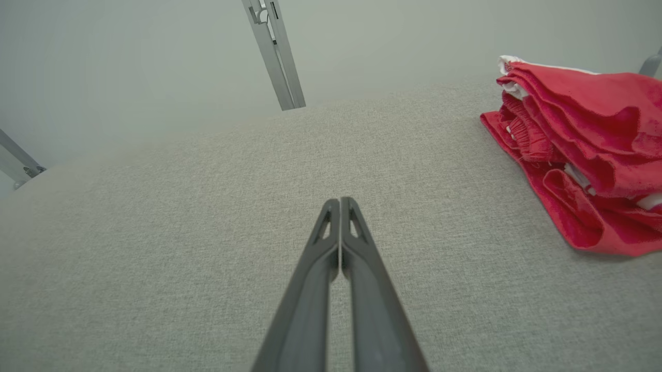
closest to cam between pixel (571, 184) and pixel (552, 33)?
pixel (571, 184)
Is pixel (418, 305) more in the foreground than pixel (343, 94)? Yes or no?
Yes.
Pixel (210, 353) is how far from the camera? In m, please. Round it. Number only.
0.17
Can you tell how far pixel (78, 20) is from the camera? In m, please. Round it. Number only.
0.60
